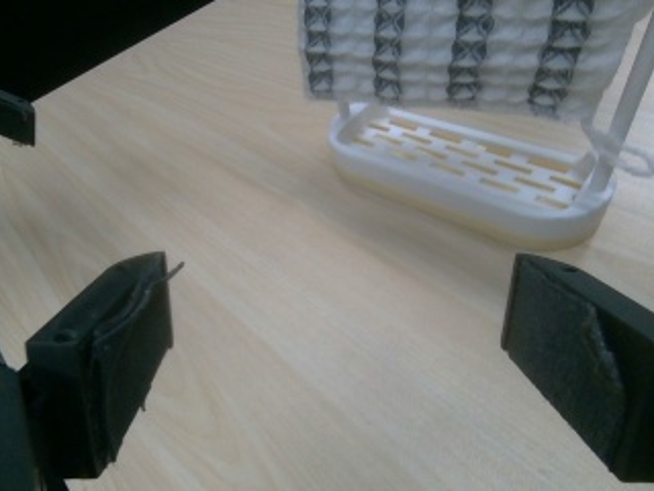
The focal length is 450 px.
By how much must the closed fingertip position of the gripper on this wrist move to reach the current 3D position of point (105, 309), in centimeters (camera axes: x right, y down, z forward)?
(-3.7, 0.4, -4.3)

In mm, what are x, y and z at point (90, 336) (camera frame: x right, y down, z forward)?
(-35, 14, 64)

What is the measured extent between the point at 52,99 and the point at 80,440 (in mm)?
505

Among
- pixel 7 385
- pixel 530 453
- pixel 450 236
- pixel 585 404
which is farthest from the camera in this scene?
pixel 450 236

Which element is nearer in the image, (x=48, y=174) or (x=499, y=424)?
(x=499, y=424)

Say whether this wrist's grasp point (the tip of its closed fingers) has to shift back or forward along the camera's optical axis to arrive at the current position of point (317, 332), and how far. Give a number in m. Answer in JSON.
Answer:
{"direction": "forward", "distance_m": 0.114}

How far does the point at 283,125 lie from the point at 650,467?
31.9 centimetres

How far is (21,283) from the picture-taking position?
0.927 feet

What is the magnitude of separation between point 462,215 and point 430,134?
7.3 cm

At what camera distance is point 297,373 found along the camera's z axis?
0.214 meters

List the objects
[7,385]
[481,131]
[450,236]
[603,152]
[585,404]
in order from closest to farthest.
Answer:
[7,385] < [585,404] < [603,152] < [450,236] < [481,131]

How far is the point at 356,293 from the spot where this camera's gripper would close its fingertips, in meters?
0.128

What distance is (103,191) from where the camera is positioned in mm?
334

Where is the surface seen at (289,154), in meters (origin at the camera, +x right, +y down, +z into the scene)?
(-0.028, -0.067, 0.326)

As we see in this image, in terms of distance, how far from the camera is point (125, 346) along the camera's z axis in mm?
71

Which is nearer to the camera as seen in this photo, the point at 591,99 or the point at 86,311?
the point at 86,311

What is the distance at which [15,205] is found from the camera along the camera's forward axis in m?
0.341

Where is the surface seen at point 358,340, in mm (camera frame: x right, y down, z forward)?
(15, 47, 220)

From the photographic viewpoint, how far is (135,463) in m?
0.196

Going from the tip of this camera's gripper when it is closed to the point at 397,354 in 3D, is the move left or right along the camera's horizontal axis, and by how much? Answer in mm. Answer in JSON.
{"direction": "right", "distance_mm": 32}

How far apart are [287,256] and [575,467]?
0.166m

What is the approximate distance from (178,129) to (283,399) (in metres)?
0.262

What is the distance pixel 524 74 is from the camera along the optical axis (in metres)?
0.192

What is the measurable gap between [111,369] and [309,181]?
246mm

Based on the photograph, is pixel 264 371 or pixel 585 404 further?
pixel 264 371

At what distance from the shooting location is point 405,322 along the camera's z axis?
0.733 ft

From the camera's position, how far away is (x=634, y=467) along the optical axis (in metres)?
0.072
